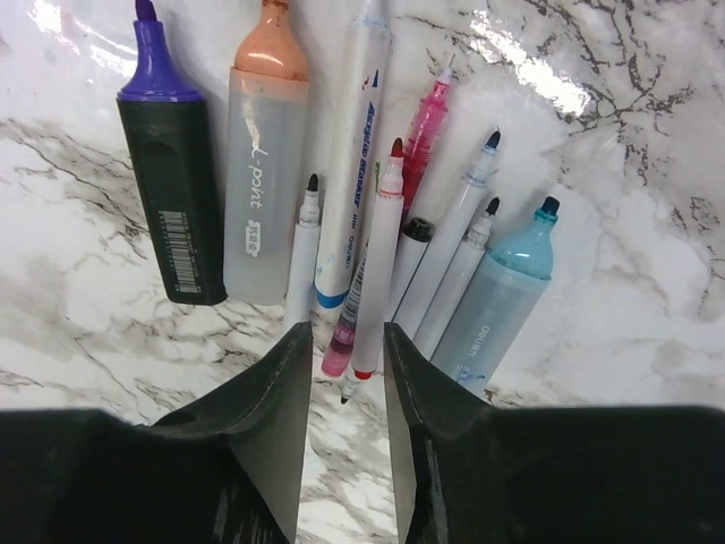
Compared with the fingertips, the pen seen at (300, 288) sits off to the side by 1.7 centimetres to the left.
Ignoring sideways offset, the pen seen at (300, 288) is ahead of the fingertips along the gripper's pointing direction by 1.9 centimetres.
